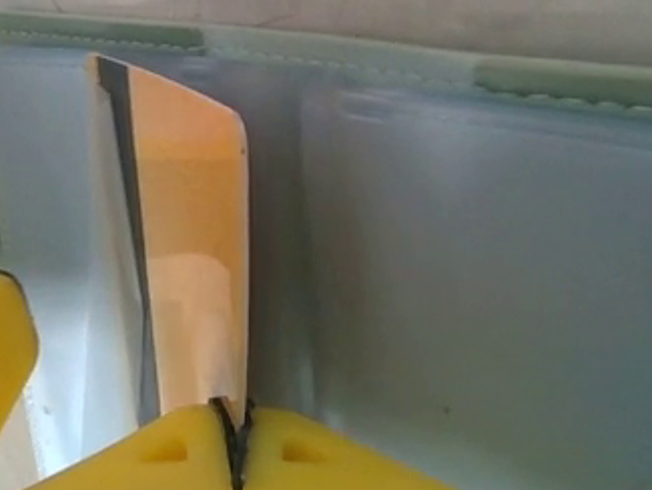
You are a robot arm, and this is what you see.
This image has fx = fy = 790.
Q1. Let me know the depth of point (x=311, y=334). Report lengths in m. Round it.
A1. 0.11

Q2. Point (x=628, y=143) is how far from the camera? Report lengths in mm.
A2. 79

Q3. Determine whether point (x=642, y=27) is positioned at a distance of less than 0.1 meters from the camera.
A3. yes

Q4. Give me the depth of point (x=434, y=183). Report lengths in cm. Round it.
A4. 9

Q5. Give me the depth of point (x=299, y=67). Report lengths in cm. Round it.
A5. 10

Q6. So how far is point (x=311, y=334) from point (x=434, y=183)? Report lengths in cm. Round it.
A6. 3

